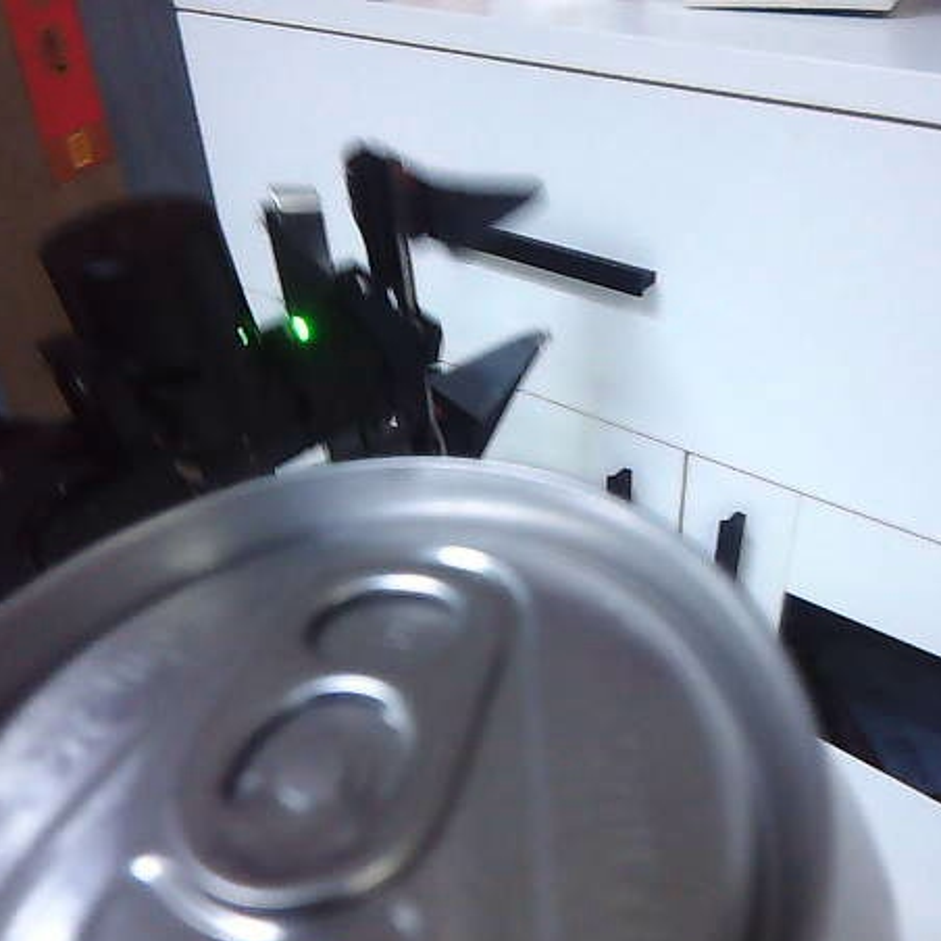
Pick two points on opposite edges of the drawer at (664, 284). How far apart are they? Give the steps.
True size ≈ 18.9 cm
Endpoints: (639, 430), (698, 94)
Size in the image = sqrt((698 - 639)^2 + (430 - 94)^2) = 341 px
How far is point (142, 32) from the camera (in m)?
1.20
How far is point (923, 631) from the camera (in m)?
0.51
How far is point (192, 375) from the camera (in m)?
0.33
